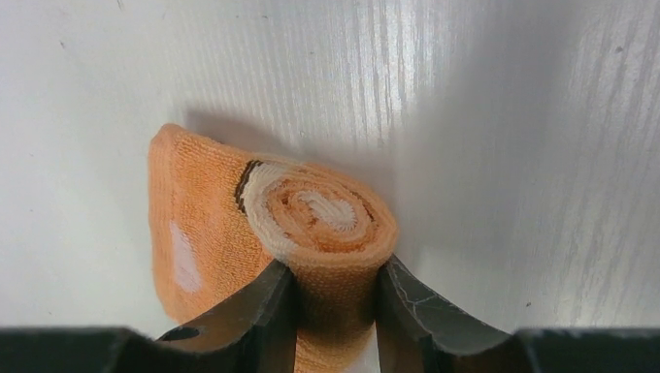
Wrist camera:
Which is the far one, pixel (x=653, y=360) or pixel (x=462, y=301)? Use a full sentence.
Of pixel (x=653, y=360) and pixel (x=462, y=301), the one farther from the camera is pixel (x=462, y=301).
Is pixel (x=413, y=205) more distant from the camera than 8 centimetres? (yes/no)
yes
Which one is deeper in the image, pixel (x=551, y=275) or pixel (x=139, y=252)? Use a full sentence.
Ranking pixel (x=139, y=252) and pixel (x=551, y=275) by depth, the farther comes out as pixel (x=139, y=252).
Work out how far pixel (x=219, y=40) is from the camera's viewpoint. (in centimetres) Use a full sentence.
Relative to the camera, pixel (x=219, y=40) sits at a depth of 15 centimetres.
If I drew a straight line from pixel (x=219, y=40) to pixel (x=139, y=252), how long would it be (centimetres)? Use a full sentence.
distance from pixel (x=219, y=40) to pixel (x=139, y=252) is roughly 14 centimetres
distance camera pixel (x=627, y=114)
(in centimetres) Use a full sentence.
The image puts pixel (x=627, y=114) at a depth of 11 centimetres.
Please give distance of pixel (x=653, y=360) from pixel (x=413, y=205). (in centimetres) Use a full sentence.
The segment joining pixel (x=653, y=360) and pixel (x=413, y=205) has a length of 12 centimetres.
